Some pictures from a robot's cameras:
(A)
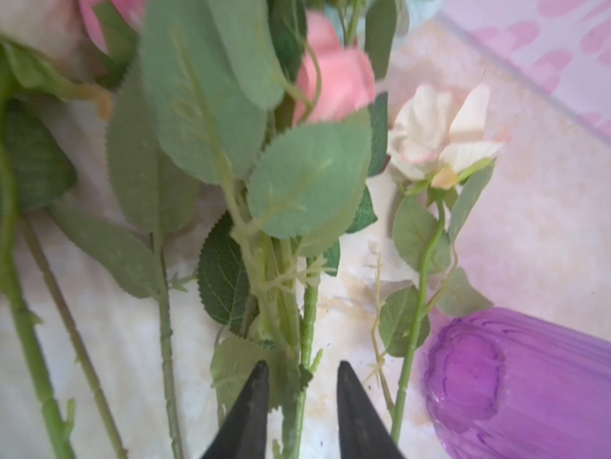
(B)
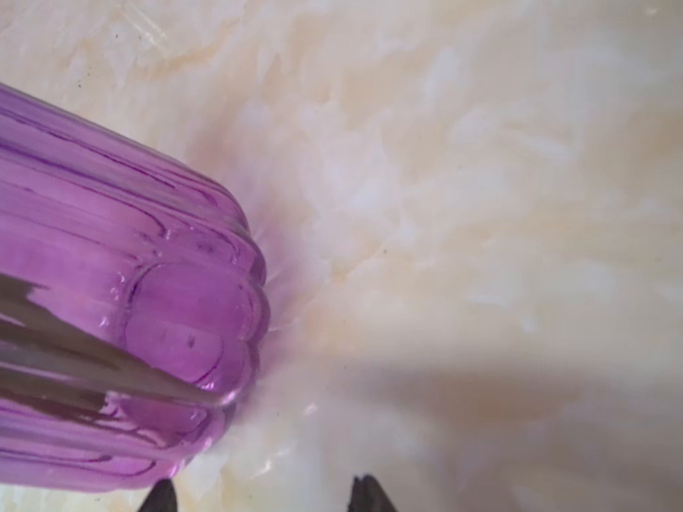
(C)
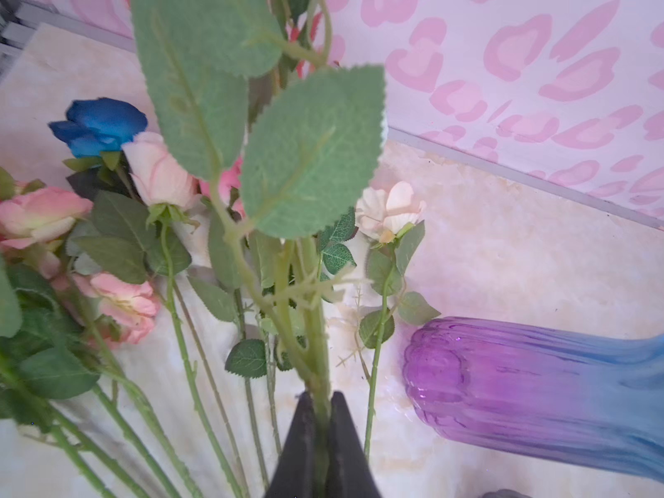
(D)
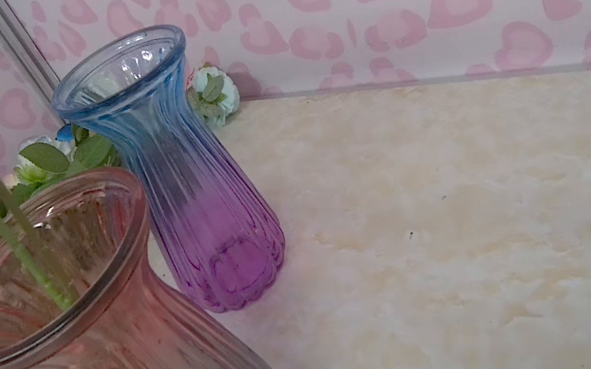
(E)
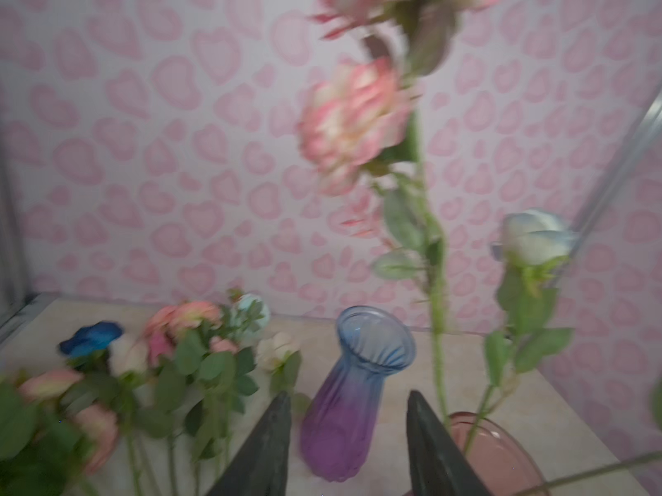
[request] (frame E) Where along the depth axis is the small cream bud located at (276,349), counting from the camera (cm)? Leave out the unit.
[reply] 50.3
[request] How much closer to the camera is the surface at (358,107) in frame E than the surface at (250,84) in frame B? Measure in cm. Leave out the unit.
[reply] 6.0
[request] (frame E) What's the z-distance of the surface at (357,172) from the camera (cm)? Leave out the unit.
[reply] 14.8
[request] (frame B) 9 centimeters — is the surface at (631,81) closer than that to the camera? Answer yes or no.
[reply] no
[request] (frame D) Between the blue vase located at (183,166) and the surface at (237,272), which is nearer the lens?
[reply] blue vase located at (183,166)
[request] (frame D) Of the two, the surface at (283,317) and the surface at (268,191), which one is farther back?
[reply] surface at (268,191)
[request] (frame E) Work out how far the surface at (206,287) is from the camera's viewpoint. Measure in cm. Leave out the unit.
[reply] 62.2
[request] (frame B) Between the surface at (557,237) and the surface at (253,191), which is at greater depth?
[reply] surface at (253,191)
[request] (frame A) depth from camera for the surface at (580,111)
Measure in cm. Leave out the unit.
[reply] 30.8
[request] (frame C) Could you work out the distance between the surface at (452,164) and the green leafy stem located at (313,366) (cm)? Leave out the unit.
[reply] 39.2
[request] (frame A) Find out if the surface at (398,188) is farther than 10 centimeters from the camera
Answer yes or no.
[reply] yes
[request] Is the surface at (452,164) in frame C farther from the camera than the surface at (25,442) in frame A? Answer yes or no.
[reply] yes
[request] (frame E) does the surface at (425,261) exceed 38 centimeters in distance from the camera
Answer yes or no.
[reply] no
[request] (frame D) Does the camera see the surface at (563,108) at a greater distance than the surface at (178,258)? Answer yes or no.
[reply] yes
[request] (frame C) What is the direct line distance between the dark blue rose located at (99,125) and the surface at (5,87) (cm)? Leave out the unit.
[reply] 14.8
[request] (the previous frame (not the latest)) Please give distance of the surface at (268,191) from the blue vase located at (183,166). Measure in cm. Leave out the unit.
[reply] 18.7
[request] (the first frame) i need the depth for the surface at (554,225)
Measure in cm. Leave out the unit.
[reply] 26.2
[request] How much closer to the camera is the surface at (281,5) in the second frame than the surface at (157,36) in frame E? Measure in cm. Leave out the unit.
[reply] 23.1
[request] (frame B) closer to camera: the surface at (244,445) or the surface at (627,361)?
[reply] surface at (627,361)
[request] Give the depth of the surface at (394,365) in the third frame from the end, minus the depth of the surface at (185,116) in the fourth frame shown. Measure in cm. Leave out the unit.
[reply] -4.7
